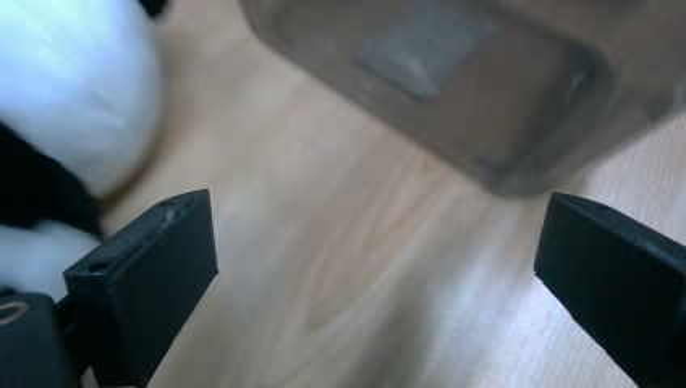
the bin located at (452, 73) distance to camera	19.6 cm
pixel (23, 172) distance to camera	9.8 cm
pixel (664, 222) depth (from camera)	15.6 cm
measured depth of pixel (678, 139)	17.5 cm
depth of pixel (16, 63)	9.7 cm
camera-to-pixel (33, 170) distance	10.1 cm
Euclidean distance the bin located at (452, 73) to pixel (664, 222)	12.2 cm
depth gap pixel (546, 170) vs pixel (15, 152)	7.1 cm
